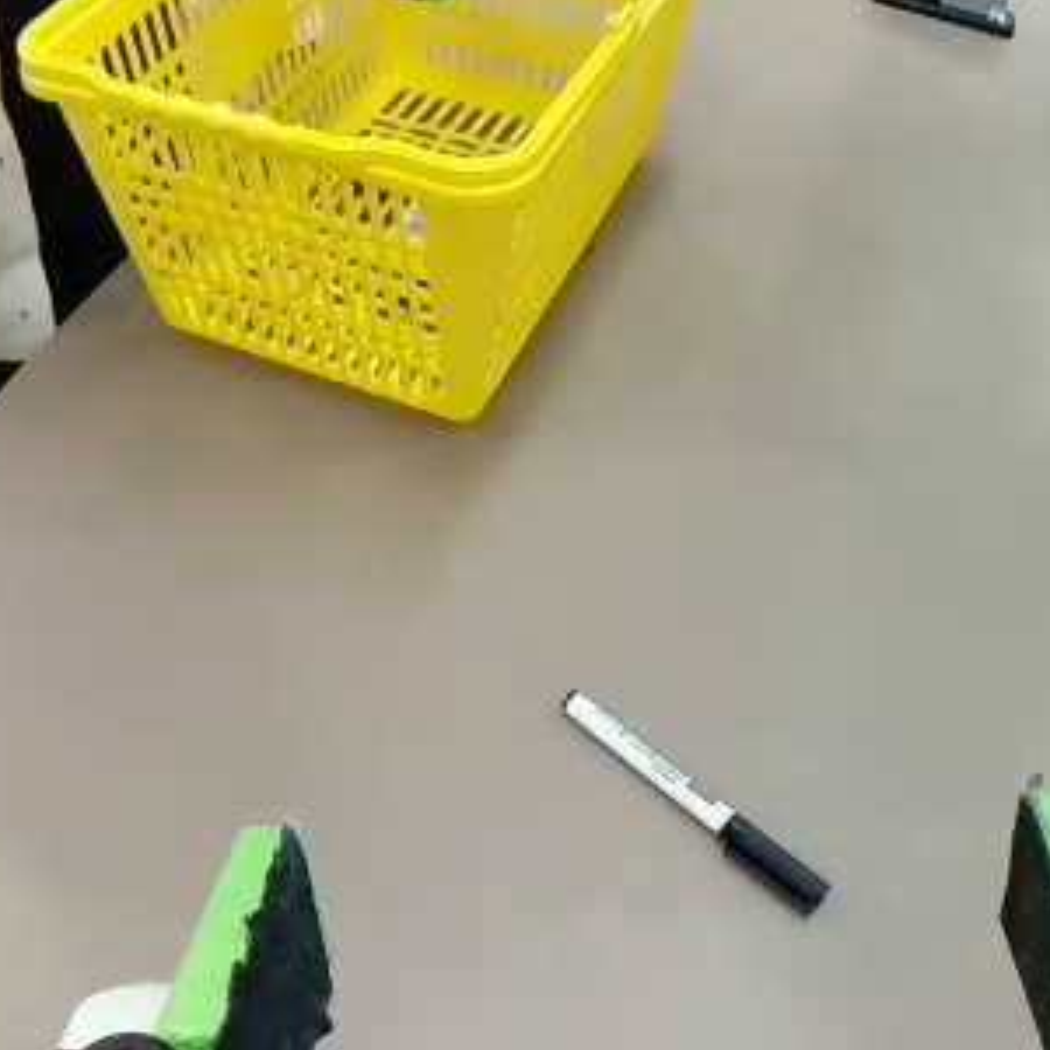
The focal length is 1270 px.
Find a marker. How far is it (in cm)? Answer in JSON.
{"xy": [750, 848], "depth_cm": 49.0}
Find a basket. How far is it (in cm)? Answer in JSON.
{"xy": [355, 176], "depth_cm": 48.1}
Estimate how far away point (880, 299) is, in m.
0.726
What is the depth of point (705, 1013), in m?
0.452
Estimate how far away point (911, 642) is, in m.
0.573
